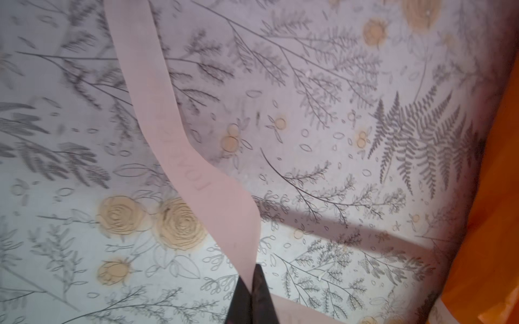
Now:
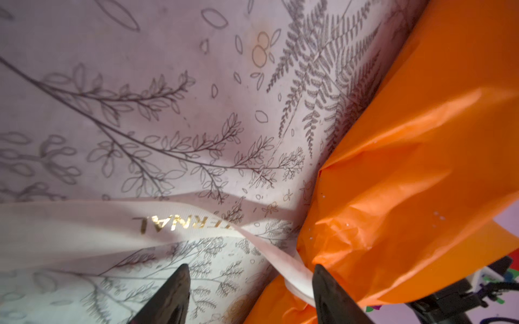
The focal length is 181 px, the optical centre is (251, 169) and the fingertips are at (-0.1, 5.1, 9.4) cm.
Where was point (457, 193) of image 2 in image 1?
out of view
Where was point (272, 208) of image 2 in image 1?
[384, 236]
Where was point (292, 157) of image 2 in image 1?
[394, 195]
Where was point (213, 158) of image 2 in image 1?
[340, 200]
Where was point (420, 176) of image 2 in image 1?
out of view
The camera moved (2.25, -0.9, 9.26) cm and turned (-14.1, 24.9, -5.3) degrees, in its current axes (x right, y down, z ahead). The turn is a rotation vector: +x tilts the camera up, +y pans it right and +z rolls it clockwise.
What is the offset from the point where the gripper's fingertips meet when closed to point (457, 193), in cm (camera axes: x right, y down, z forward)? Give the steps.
Match in image 1: out of view, so can't triangulate
Estimated depth ≈ 10.6 cm
Right of the camera = (x − centre x) × depth ÷ focal length = (457 − 251) × 10.6 ÷ 181 = 12.1 cm
Down from the camera = (y − centre y) × depth ÷ focal length = (193 − 169) × 10.6 ÷ 181 = 1.4 cm
Offset = (right, down, depth) − fingertips = (12.1, 1.4, 10.6) − (-0.1, 5.1, 9.4) = (12.2, -3.7, 1.2) cm
Between the fingers? no
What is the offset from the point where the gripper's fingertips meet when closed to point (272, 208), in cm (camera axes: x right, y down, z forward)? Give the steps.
Match in image 1: (384, 236)
Lens distortion: small, but non-square pixels can throw off triangulation
Estimated depth ≈ 14.0 cm
Right of the camera ≈ 1.6 cm
Down from the camera ≈ 2.8 cm
Offset = (right, down, depth) − fingertips = (1.6, 2.8, 14.0) − (-0.1, 5.1, 9.4) = (1.7, -2.3, 4.6) cm
Between the fingers? no
